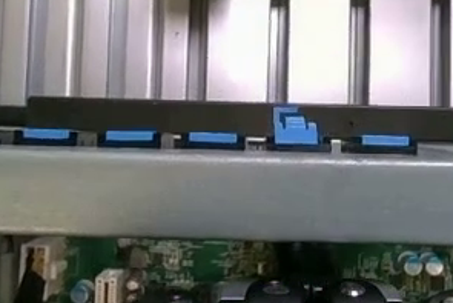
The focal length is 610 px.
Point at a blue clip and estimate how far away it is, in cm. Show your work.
Position in the image: (294, 131)
Opposite edges: (274, 126), (315, 126)
Apparent size = 315 − 274 = 41 px
True size ≈ 1.1 cm
Depth = focal length × true size / apparent size = 610 × 1.1 / 41 = 16.4 cm
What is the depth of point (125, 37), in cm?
29.4
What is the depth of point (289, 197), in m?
0.120
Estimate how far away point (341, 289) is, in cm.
11.9
